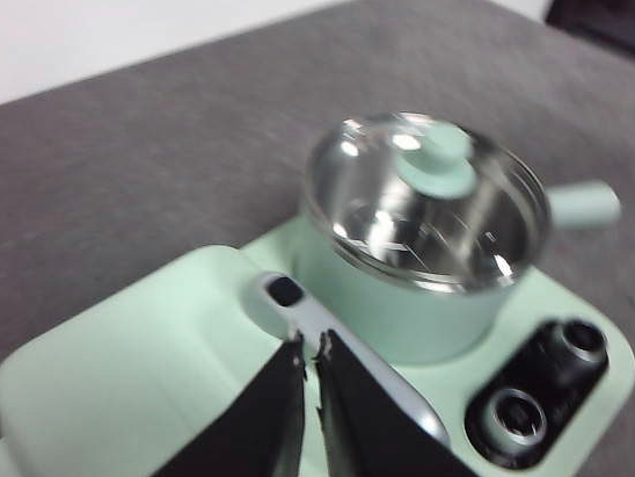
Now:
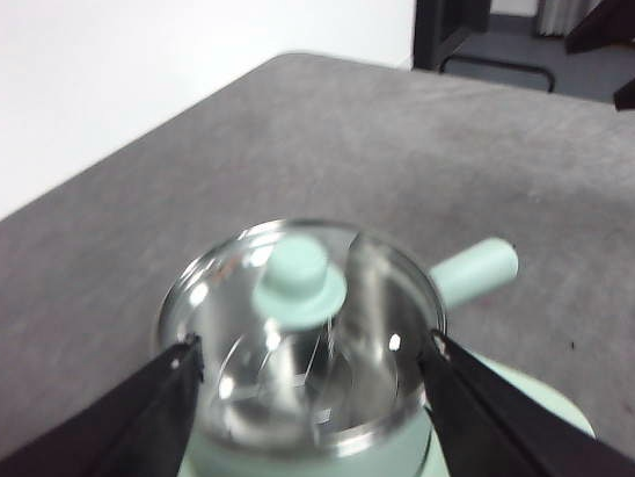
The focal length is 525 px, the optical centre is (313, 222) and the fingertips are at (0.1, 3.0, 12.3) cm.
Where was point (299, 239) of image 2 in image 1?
[449, 127]
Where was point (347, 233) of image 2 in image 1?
[475, 142]
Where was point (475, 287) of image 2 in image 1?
[575, 217]
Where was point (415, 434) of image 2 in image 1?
[488, 306]
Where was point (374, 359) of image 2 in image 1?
[461, 252]
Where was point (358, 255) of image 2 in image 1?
[481, 165]
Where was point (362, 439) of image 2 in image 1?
[452, 286]
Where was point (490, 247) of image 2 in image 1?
[597, 187]
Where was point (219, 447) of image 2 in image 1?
[344, 252]
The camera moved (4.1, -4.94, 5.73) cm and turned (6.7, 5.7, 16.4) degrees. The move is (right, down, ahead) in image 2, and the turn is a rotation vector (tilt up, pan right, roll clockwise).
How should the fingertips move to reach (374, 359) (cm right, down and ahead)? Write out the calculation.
In image 1: (461, 252)
Lens distortion: small
With the camera's turn undone = (461, 252) rotated by (-6.7, -5.7, -16.4) degrees = (419, 277)
Disparity in y = 277 - 359 = -82 px
Pixels from centre = 277 - 222 = 55 px
Depth = (focal length * move down - pixels from centre * move ahead) / disparity = (525 * (-4.94) - 55 * 5.73) / (-82) = (-2593.5 - 315.15) / (-82) = -2908.65 / (-82) = 35.5 cm
Right of the camera = (x - centre x) * depth / focal length = (374 - 313) * 35.5 / 525 = 4.1 cm
Down from the camera = (y - centre y) * depth / focal length = (359 - 222) * 35.5 / 525 = 9.3 cm
From the fingertips = (right, down, depth) - fingertips = (4.1, 9.3, 35.5) - (0.1, 3.0, 12.3) = (4.0, 6.3, 23.2) cm
Is that point where the fingertips would close? no
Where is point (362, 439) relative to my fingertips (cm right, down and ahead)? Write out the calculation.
In image 1: (452, 286)
Lens distortion: small
With the camera's turn undone = (452, 286) rotated by (-6.7, -5.7, -16.4) degrees = (421, 312)
Disparity in y = 312 - 439 = -127 px
Pixels from centre = 312 - 222 = 90 px
Depth = (focal length * move down - pixels from centre * move ahead) / disparity = (525 * (-4.94) - 90 * 5.73) / (-127) = (-2593.5 - 515.7) / (-127) = -3109.2 / (-127) = 24.5 cm
Right of the camera = (x - centre x) * depth / focal length = (362 - 313) * 24.5 / 525 = 2.3 cm
Down from the camera = (y - centre y) * depth / focal length = (439 - 222) * 24.5 / 525 = 10.1 cm
From the fingertips = (right, down, depth) - fingertips = (2.3, 10.1, 24.5) - (0.1, 3.0, 12.3) = (2.2, 7.1, 12.2) cm
Is that point where the fingertips would close? no
